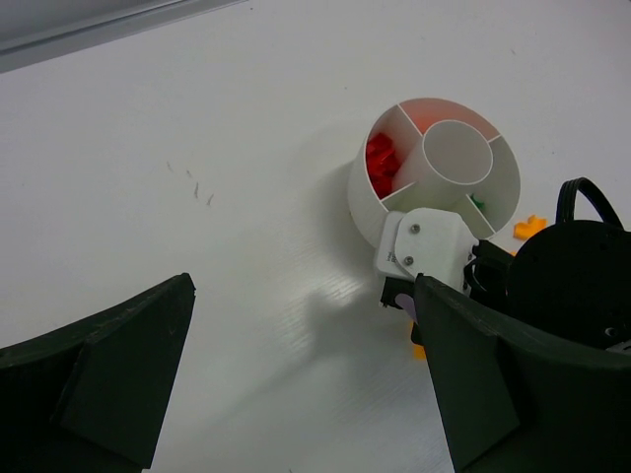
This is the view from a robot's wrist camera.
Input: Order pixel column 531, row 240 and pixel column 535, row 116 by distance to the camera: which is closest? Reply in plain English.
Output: Between pixel column 531, row 240 and pixel column 535, row 116, the one closer to the camera is pixel column 531, row 240.
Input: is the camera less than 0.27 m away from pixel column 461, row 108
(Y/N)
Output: N
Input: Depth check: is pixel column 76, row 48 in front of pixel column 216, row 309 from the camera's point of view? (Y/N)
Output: N
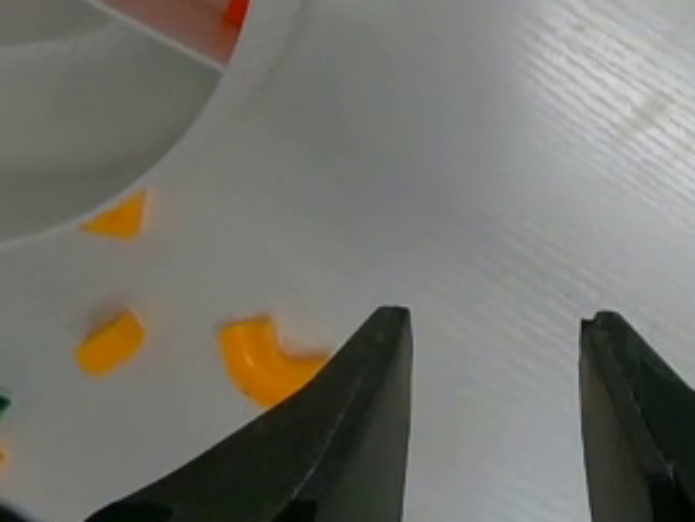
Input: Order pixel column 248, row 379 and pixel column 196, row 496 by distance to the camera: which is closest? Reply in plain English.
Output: Between pixel column 248, row 379 and pixel column 196, row 496, the one closer to the camera is pixel column 196, row 496.
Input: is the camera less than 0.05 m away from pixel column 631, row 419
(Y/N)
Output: N
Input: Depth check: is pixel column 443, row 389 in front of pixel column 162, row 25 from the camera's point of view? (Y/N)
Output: N
